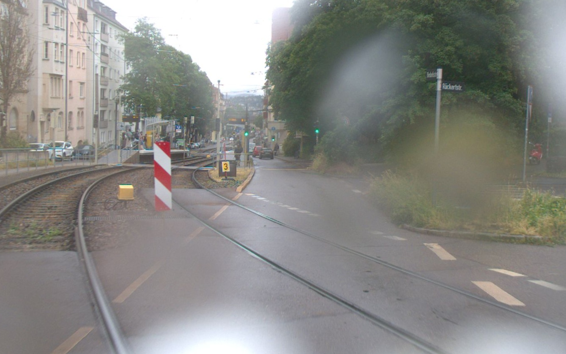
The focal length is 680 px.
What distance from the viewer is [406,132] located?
38.0 metres

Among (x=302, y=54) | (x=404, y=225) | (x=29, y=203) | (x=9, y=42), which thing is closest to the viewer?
(x=404, y=225)

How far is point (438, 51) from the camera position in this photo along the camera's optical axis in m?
29.1

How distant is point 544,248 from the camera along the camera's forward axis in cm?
1015

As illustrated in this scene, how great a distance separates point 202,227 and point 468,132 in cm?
2419

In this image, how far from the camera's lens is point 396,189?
50.3ft

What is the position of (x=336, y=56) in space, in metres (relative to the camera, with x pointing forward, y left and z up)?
(49.57, -3.92, 8.40)

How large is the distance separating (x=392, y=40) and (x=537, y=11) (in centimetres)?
630

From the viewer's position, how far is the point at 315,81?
5107 centimetres

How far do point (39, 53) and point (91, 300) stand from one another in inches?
2512

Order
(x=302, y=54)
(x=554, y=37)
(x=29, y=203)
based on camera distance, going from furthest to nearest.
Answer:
(x=302, y=54)
(x=554, y=37)
(x=29, y=203)

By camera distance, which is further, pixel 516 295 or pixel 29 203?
pixel 29 203

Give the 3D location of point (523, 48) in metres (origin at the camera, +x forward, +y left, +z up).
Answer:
(30.19, -10.78, 5.51)

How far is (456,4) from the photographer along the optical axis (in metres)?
29.9

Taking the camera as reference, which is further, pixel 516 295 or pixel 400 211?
pixel 400 211

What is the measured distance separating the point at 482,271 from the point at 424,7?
23493mm

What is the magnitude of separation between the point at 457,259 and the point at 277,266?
255cm

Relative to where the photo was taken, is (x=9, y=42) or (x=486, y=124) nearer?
(x=486, y=124)

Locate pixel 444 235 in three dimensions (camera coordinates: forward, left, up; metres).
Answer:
(11.16, -2.64, -0.91)

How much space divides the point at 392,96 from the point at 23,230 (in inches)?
827

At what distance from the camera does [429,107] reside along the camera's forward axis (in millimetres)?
29326

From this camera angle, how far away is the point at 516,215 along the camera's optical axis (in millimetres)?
12380

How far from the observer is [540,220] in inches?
469
